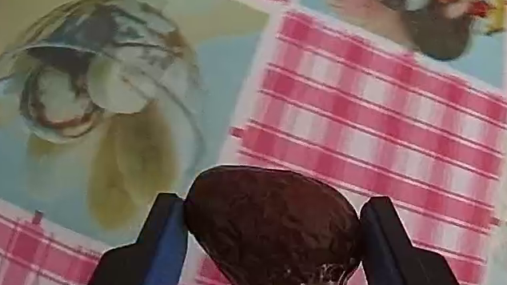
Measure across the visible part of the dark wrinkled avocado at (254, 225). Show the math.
Actual span ≈ 4.4 cm
Opposite edges: (188, 192), (352, 274)
Span in the image = √((352 - 188)² + (274 - 192)²) = 183 px
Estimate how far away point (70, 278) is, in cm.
15.5
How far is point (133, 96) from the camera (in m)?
0.187
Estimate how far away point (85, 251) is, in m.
0.160
